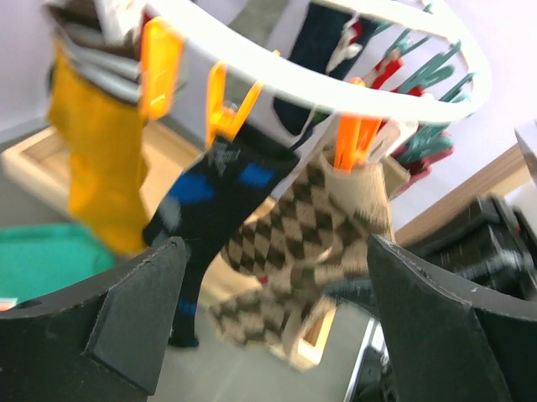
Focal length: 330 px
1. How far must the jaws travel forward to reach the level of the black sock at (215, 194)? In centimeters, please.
8 cm
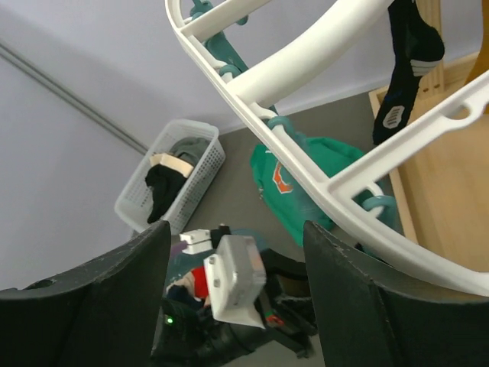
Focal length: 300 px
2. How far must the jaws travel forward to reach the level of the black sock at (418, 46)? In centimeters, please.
33 cm
